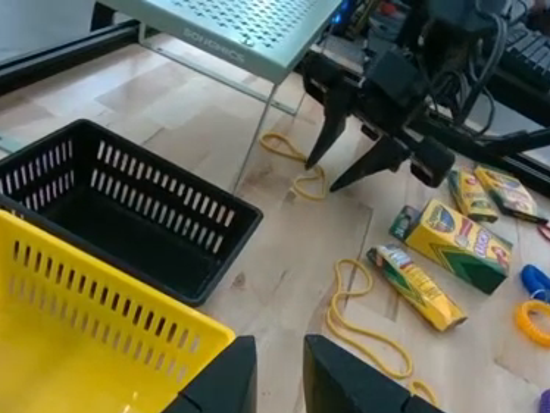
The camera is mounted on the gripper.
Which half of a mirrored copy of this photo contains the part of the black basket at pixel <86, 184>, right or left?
right
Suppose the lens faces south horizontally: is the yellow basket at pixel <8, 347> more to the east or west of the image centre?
east
